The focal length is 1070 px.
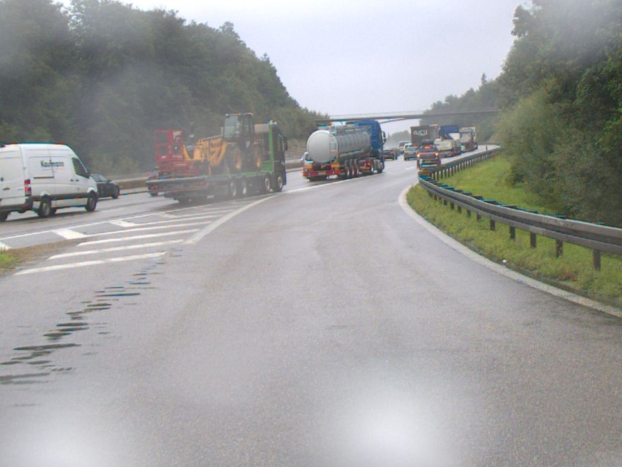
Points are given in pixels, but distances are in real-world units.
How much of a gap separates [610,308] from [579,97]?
18.7 metres

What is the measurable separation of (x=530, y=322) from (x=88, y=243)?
1432 cm

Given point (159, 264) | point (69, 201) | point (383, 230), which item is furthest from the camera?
point (69, 201)

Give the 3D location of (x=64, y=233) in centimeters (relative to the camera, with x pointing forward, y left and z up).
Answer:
(2748, 620, 2)

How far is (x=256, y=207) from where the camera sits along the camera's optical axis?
36.3m

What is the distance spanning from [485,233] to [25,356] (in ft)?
41.1

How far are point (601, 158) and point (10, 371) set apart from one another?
20.8 m

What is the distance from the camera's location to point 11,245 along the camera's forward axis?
23957 mm

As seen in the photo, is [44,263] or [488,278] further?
[44,263]

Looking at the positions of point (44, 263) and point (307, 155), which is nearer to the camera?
point (44, 263)

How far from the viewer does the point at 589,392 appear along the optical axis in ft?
23.8

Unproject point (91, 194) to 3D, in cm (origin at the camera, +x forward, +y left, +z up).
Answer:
(4311, 870, 150)

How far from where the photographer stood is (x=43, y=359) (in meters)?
9.15

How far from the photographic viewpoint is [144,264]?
59.3 feet

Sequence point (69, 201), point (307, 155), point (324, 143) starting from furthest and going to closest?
point (307, 155)
point (324, 143)
point (69, 201)

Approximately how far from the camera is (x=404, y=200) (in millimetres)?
40004

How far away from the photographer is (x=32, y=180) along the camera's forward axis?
128 feet

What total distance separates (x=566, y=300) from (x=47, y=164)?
1216 inches

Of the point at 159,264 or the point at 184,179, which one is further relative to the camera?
the point at 184,179

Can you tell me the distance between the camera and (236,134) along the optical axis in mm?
47484

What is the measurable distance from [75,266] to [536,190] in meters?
26.7

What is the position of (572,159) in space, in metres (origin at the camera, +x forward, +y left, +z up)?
(28.44, -7.06, 1.89)

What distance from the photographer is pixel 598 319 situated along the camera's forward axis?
35.0ft
